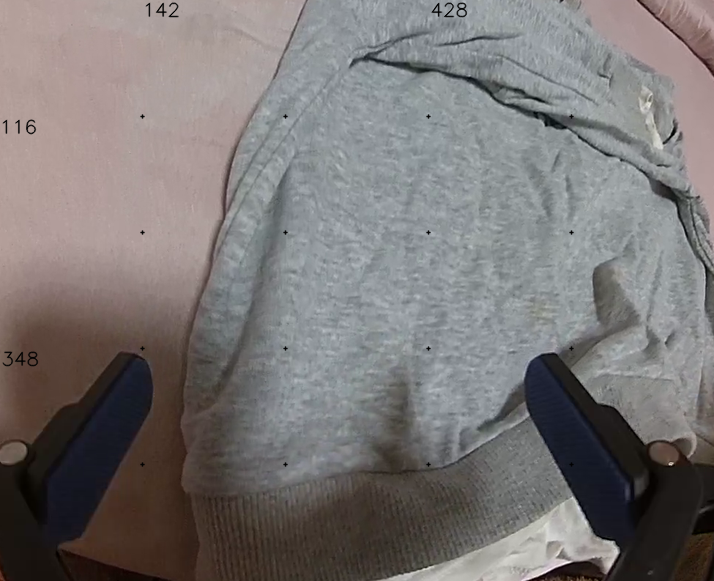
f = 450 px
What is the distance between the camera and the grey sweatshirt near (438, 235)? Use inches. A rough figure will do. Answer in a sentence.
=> The grey sweatshirt near (438, 235) appears at a camera distance of 8in.
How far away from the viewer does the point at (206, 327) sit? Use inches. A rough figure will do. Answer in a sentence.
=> Seen from the camera, the point at (206, 327) lies at a depth of 6in.
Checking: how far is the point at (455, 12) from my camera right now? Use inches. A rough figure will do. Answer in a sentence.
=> The point at (455, 12) sits 9in from the camera.
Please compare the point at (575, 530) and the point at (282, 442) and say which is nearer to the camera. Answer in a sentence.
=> Between the point at (575, 530) and the point at (282, 442), the one closer to the camera is the point at (282, 442).
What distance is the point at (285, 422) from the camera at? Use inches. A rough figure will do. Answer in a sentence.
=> From the lens, the point at (285, 422) is about 5in away.
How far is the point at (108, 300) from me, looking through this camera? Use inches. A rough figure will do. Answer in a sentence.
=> The point at (108, 300) sits 5in from the camera.
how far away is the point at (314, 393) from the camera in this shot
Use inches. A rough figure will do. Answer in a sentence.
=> Looking through the camera, the point at (314, 393) is about 6in away.
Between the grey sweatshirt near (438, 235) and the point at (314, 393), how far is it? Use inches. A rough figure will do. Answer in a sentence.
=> The point at (314, 393) and the grey sweatshirt near (438, 235) are 4in apart.
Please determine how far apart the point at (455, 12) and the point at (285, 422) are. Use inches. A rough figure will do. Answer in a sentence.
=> The point at (455, 12) and the point at (285, 422) are 9in apart.
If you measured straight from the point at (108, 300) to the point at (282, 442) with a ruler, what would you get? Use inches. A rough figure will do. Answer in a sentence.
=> The straight-line distance between the point at (108, 300) and the point at (282, 442) is 3in.
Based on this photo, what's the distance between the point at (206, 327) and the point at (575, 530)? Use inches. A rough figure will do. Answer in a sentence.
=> The direct distance between the point at (206, 327) and the point at (575, 530) works out to 7in.
